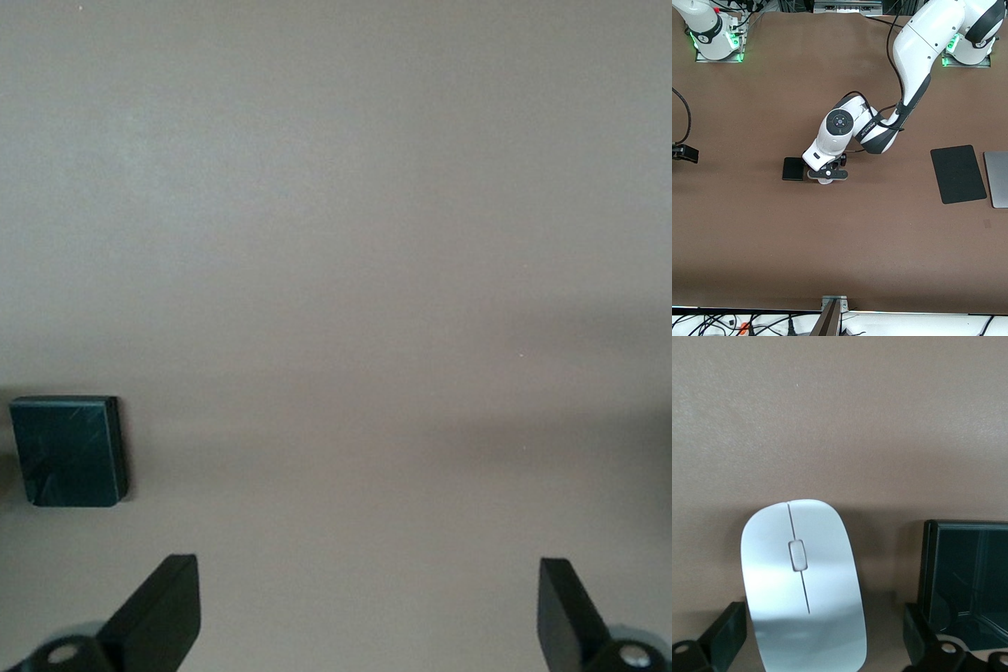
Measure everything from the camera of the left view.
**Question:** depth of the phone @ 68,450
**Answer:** Around 0.426 m

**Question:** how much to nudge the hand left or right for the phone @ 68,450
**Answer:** Left by 0.242 m

